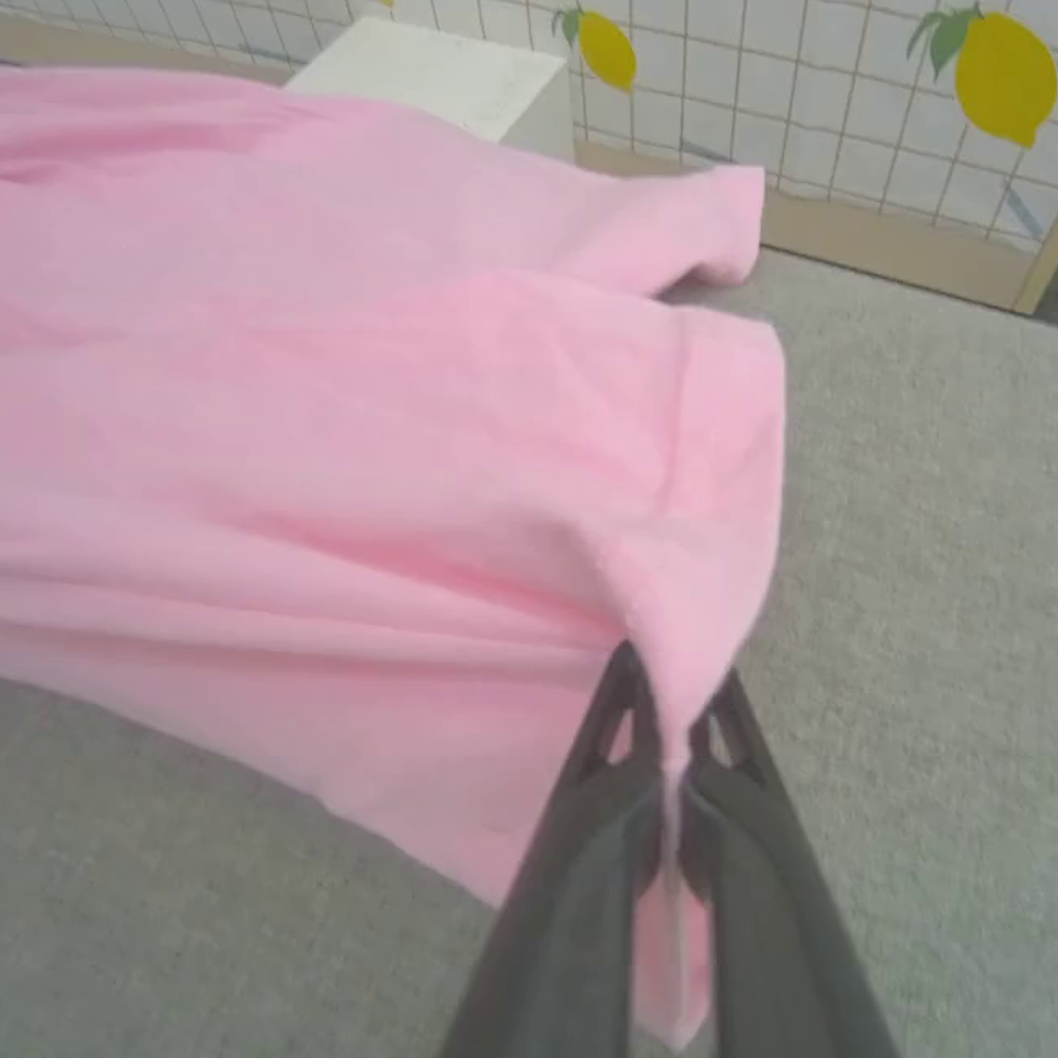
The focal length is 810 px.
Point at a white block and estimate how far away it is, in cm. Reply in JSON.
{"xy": [488, 85], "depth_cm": 70.5}
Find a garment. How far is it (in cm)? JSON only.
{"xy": [185, 408], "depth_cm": 18.5}
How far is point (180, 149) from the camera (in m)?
0.257
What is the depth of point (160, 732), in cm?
17.6
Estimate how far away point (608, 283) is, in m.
0.237
